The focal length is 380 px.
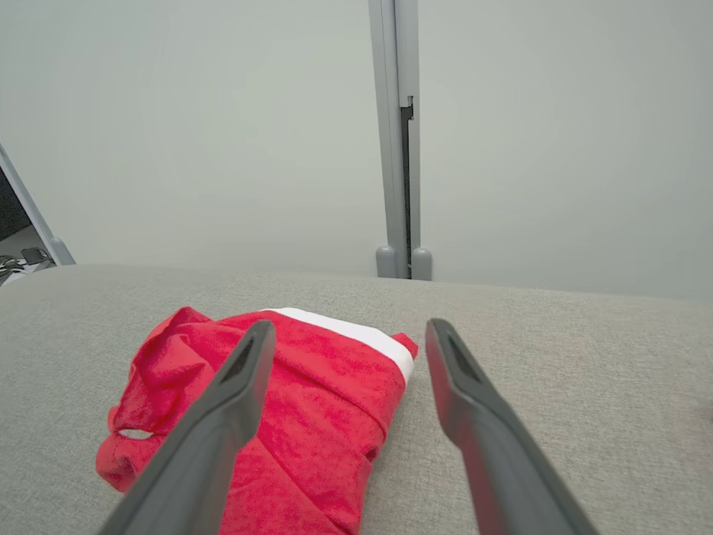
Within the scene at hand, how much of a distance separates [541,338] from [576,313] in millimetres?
58

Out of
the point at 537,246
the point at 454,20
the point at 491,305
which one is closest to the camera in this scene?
the point at 491,305

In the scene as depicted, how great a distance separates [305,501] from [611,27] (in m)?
0.656

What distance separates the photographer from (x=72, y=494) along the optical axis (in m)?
0.221

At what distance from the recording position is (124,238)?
3.127ft

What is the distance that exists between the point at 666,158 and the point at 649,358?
0.430 meters

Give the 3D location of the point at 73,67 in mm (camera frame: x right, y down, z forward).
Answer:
(-569, -403, 743)

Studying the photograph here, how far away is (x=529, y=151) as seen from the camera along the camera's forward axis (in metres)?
0.611

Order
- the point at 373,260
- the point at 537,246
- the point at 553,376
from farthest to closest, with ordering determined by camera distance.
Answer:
the point at 373,260 → the point at 537,246 → the point at 553,376

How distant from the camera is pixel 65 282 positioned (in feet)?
1.754

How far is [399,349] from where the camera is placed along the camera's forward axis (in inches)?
9.37

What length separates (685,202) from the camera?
0.580 meters

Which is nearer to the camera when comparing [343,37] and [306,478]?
[306,478]

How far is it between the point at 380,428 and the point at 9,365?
0.402m

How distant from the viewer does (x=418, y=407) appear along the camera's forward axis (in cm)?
25.5

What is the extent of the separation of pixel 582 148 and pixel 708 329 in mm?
365

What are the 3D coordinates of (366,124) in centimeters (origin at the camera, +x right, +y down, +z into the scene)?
(1.6, -24.5, 65.9)

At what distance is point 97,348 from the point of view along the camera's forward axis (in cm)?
36.6

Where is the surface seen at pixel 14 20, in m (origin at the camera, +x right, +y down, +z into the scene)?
(-0.685, -0.496, 0.725)

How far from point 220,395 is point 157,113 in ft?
2.741

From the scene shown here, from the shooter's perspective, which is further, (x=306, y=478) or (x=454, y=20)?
(x=454, y=20)

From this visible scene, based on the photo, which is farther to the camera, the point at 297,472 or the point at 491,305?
the point at 491,305

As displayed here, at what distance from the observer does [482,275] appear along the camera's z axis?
74.0 cm
